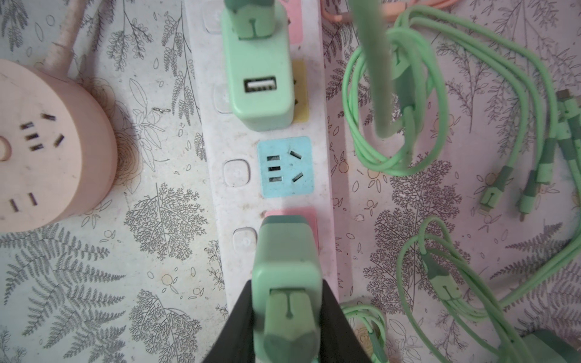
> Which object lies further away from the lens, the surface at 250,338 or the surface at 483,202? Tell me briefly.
Looks like the surface at 483,202.
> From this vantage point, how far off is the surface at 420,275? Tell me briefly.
Roughly 6.8 in from the viewpoint.
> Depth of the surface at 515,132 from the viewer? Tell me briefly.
Estimated at 6.3 in.
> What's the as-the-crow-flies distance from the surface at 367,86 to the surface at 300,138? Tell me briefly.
Estimated: 2.8 in.
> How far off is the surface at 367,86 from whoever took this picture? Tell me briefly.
Looks like 6.0 in.
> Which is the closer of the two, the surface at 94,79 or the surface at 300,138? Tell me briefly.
Closer: the surface at 300,138
